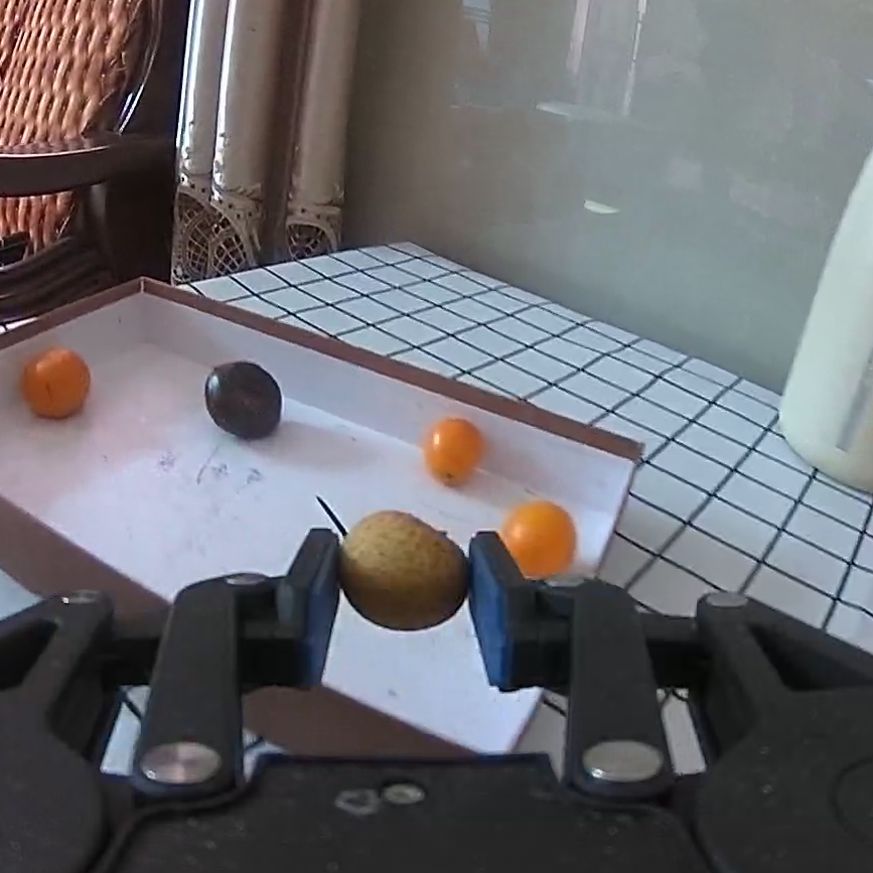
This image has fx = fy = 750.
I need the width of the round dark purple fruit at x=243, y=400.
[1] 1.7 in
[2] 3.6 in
[1] 1.7 in
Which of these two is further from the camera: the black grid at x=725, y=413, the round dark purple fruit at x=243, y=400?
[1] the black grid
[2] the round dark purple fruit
[1] the black grid
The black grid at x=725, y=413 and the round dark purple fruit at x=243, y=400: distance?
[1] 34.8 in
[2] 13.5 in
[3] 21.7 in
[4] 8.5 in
[2] 13.5 in
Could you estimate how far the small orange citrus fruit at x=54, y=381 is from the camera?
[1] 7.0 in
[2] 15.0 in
[2] 15.0 in
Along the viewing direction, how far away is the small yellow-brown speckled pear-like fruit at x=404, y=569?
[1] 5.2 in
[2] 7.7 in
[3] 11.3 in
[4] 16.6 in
[1] 5.2 in
